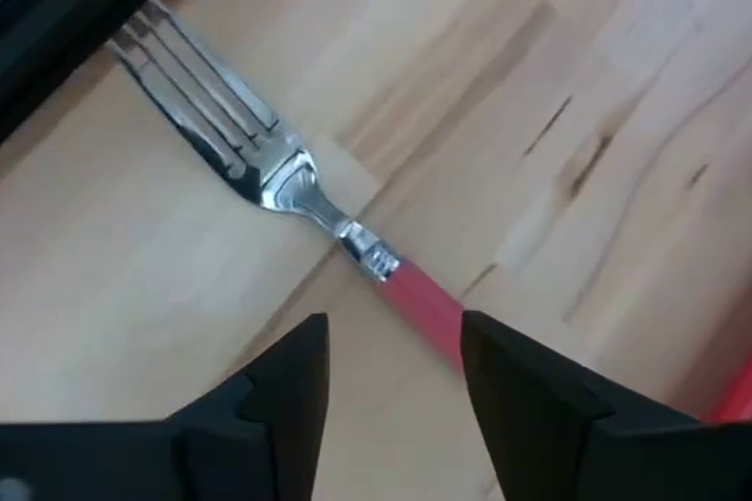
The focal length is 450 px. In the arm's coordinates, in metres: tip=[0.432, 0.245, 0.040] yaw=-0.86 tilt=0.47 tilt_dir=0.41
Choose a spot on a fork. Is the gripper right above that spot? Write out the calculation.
Fork: at (255, 150)
Going straight down, the gripper lands at: (371, 325)
Gap right in the picture ≈ -0.037 m
Gap up in the picture ≈ 0.053 m
Picture right, in the arm's axes = (cos(yaw), sin(yaw)) = (cos(-0.86), sin(-0.86)) = (0.652, -0.758)
Picture up, in the arm's axes = (-sin(yaw), cos(yaw)) = (0.758, 0.652)
Move = gap right × picture right + gap up × picture up = -0.037 × (0.652, -0.758) + 0.053 × (0.758, 0.652) = (0.016, 0.063) m
Target = tip + move = (0.432, 0.245) + (0.016, 0.063) = (0.448, 0.308) m
Length of the move = √(0.016² + 0.063²) = 0.065 m
Lined up (within 0.02 m)? 0.065 ≥ 0.02, so no
